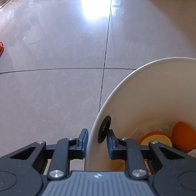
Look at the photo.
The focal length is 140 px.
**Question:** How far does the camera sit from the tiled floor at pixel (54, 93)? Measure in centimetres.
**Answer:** 48.9 centimetres

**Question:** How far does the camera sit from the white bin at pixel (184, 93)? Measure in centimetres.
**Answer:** 17.5 centimetres

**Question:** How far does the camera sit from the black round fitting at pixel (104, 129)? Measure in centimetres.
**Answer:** 12.7 centimetres

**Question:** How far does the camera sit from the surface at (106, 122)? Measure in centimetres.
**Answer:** 13.0 centimetres

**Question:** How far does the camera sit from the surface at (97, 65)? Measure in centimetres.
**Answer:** 50.7 centimetres

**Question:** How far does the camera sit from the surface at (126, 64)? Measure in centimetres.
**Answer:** 48.7 centimetres

